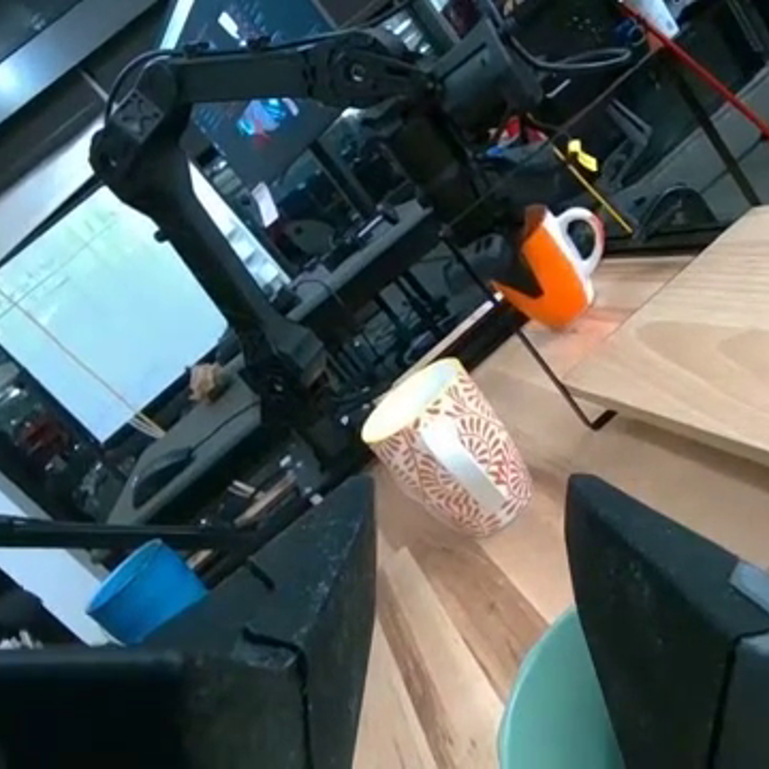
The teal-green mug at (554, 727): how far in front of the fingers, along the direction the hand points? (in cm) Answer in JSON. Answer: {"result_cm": 5.4}
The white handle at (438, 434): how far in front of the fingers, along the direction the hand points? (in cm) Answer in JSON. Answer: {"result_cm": 30.4}
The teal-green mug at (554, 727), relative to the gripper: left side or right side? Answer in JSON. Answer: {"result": "right"}
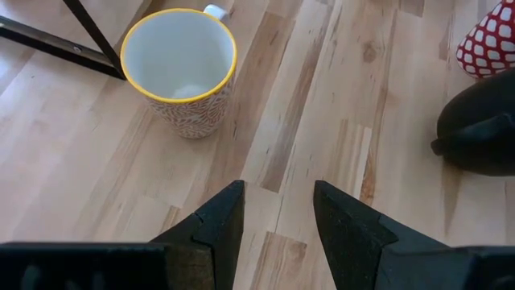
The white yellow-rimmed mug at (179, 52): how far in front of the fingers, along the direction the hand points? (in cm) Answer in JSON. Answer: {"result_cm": 16.2}
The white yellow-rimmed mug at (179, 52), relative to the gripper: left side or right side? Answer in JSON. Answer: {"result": "left"}
